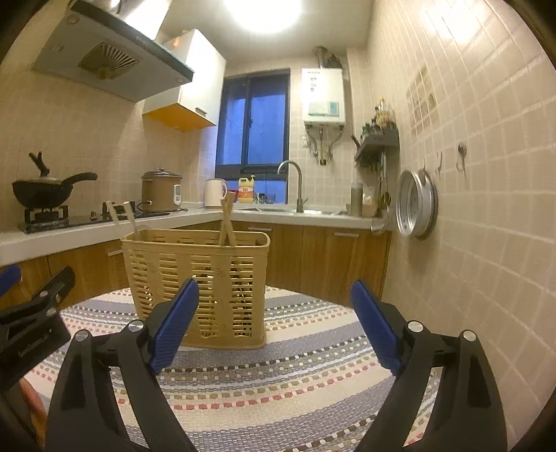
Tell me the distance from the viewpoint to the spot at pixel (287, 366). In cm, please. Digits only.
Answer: 22.8
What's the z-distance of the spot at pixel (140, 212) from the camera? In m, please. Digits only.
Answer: 0.906
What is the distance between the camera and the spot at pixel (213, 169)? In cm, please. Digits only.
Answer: 188.2
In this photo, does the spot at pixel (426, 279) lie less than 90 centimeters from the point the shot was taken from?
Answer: Yes
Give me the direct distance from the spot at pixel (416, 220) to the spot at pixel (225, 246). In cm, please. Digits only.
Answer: 66.6
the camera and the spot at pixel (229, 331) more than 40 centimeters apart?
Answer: No
